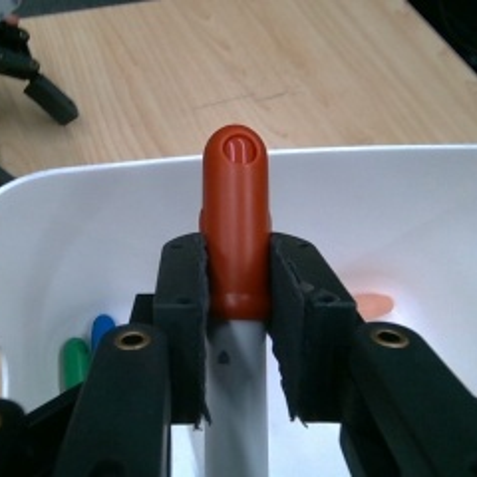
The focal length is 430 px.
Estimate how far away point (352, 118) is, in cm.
39.7
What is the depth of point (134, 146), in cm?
35.3
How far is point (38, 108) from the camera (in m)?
0.360
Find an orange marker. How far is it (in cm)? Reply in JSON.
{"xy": [233, 213], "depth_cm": 10.3}
